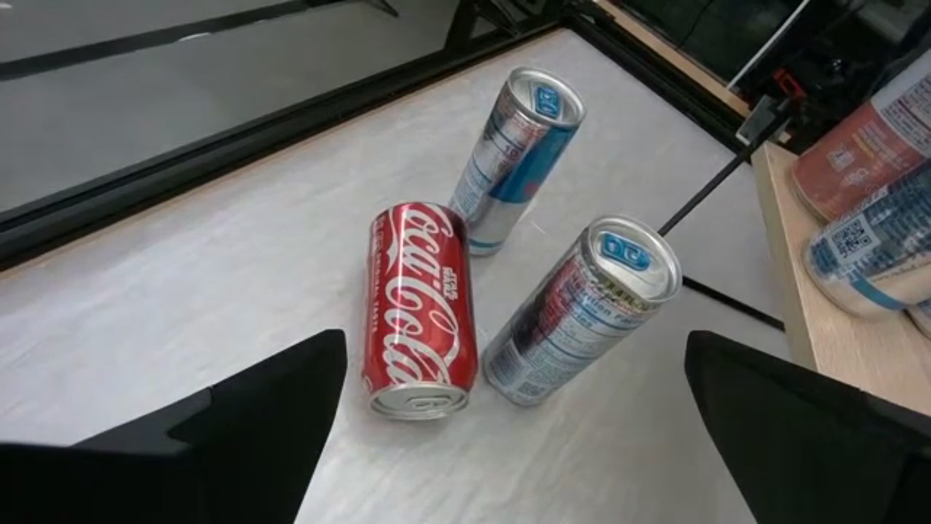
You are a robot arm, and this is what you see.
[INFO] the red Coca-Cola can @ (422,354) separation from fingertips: 13.3 centimeters
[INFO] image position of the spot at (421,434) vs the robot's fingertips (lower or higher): lower
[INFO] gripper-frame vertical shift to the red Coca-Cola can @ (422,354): 6.6 centimeters down
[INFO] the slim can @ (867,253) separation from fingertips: 20.3 centimeters
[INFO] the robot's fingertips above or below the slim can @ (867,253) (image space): below
